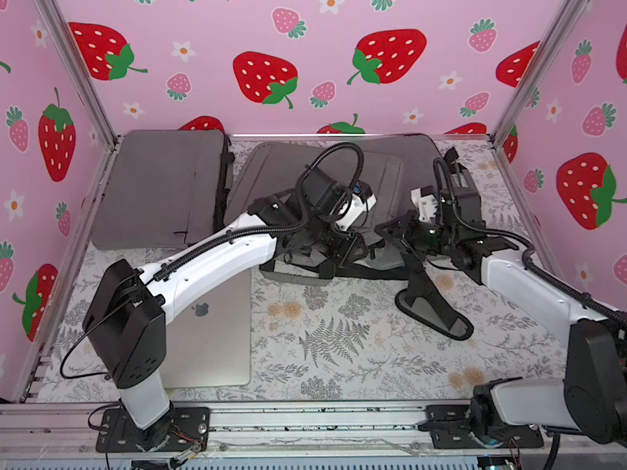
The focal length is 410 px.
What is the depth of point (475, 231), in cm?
69.8
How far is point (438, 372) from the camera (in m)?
0.821
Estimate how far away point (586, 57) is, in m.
0.917
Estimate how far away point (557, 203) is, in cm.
99.6
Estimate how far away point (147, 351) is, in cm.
45.7
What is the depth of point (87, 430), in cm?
74.5
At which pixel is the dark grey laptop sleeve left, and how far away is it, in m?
(158, 176), 1.124 m
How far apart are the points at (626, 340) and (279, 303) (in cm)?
60.6
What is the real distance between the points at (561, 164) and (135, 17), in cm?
108.4
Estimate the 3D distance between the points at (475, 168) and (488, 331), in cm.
47.9
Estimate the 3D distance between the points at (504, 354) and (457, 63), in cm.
71.4
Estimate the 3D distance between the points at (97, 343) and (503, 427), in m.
0.620
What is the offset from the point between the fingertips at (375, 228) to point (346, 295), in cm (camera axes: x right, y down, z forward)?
-5.5, 15.7, 5.0
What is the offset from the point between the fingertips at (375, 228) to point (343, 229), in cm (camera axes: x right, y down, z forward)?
-9.4, -1.9, -17.0
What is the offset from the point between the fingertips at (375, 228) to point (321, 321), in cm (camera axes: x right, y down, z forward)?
-11.4, 20.4, 1.1
